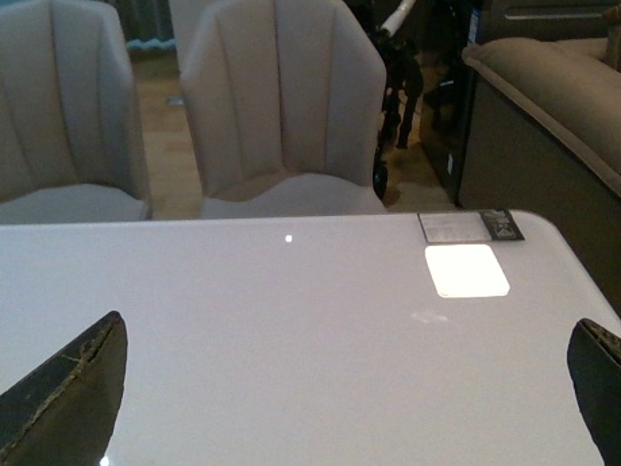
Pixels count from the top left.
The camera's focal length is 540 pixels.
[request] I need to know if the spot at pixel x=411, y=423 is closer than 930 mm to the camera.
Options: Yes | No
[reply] Yes
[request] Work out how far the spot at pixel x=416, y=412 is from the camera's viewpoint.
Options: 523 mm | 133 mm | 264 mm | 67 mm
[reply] 523 mm
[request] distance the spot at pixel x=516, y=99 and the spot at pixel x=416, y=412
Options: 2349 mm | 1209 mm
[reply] 1209 mm
